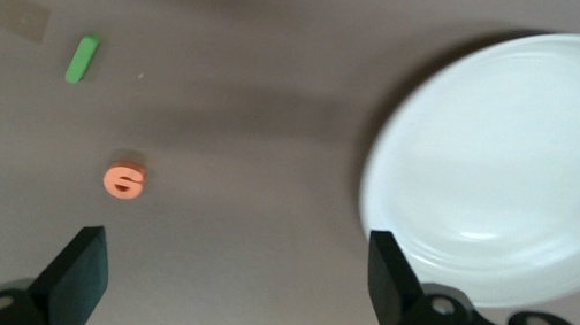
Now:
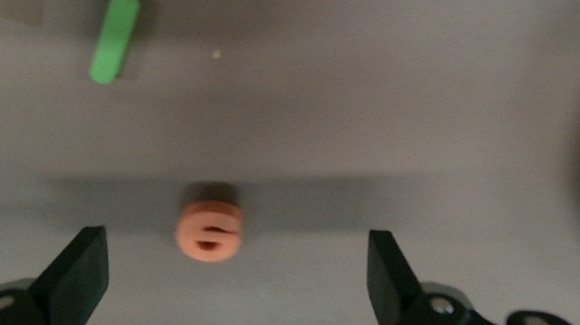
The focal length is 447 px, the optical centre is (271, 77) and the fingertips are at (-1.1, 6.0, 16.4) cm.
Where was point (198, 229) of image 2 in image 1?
[117, 177]
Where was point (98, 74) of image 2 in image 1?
[69, 77]
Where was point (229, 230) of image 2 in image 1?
[137, 181]
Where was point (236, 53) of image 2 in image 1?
[153, 77]
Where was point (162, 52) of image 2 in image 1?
[109, 70]
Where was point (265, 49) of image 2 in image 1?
[170, 78]
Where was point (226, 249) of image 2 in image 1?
[133, 192]
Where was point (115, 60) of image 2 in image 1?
[80, 71]
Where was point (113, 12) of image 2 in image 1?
[82, 45]
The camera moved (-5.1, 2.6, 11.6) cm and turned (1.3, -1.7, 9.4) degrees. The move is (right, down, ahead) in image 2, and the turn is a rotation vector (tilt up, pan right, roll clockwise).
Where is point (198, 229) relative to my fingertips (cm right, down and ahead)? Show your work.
Same point in image 1: (117, 177)
Lens distortion: small
Without the rotation = (117, 177) rotated by (-1.3, 1.7, -9.4) degrees = (150, 209)
Disparity in x = 150 − 198 = -48 px
Pixels from centre = 150 − 271 = -121 px
Depth = (focal length × move right − pixels from centre × move ahead) ÷ disparity = (447 × (-5.1) − (-121) × 11.6) ÷ (-48) = (-2279.7 − (-1403.6)) ÷ (-48) = -876.1 ÷ (-48) = 18.3 cm
Right of the camera = (x − centre x) × depth ÷ focal length = (198 − 271) × 18.3 ÷ 447 = -3.0 cm
Down from the camera = (y − centre y) × depth ÷ focal length = (229 − 77) × 18.3 ÷ 447 = 6.2 cm
From the fingertips = (right, down, depth) − fingertips = (-3.0, 6.2, 18.3) − (-1.1, 6.0, 16.4) = (-1.9, 0.2, 1.9) cm
Would the fingertips close on that exact spot? no
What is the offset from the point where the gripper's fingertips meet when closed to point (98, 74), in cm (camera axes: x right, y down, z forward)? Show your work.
Same point in image 1: (69, 77)
Lens distortion: small
Without the rotation = (69, 77) rotated by (-1.3, 1.7, -9.4) degrees = (88, 119)
Disparity in y = 119 − 74 = 45 px
Pixels from centre = 119 − 77 = 42 px
Depth = (focal length × move down − pixels from centre × move ahead) ÷ disparity = (447 × 2.6 − 42 × 11.6) ÷ 45 = (1162.2 − 487.2) ÷ 45 = 675 ÷ 45 = 15.0 cm
Right of the camera = (x − centre x) × depth ÷ focal length = (98 − 271) × 15.0 ÷ 447 = -5.8 cm
Down from the camera = (y − centre y) × depth ÷ focal length = (74 − 77) × 15.0 ÷ 447 = -0.1 cm
From the fingertips = (right, down, depth) − fingertips = (-5.8, -0.1, 15.0) − (-1.1, 6.0, 16.4) = (-4.7, -6.1, -1.4) cm
Would the fingertips close on that exact spot? no
